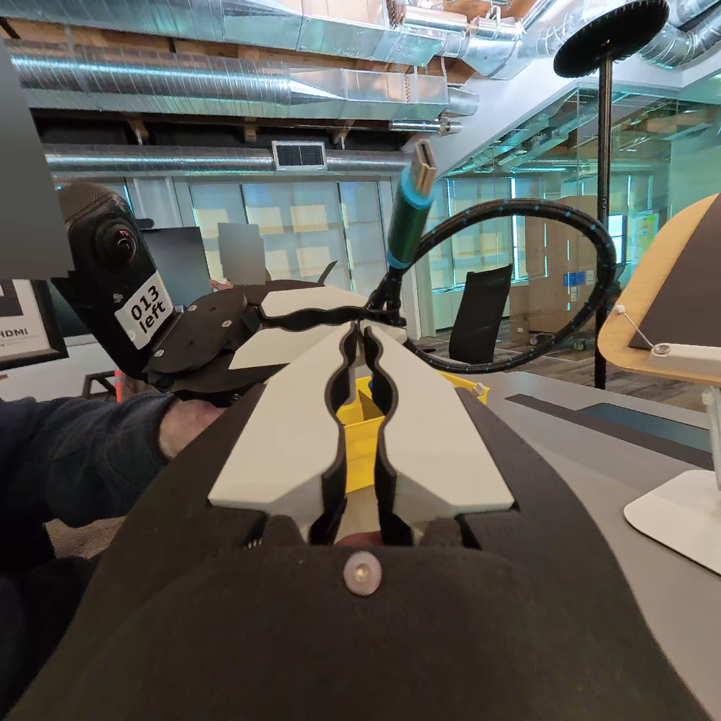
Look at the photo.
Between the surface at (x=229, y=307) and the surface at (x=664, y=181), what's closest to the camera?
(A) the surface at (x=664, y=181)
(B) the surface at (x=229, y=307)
B
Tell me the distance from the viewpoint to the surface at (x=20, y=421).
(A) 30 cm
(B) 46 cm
A
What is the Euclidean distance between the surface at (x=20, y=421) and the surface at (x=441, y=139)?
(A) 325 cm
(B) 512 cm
B
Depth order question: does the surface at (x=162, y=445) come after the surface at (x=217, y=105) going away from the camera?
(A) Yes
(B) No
B
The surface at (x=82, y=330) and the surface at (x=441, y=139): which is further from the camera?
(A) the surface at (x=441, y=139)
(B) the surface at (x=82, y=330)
A
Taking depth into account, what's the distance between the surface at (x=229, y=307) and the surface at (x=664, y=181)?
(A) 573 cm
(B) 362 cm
A
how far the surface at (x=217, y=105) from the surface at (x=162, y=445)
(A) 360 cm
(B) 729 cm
A
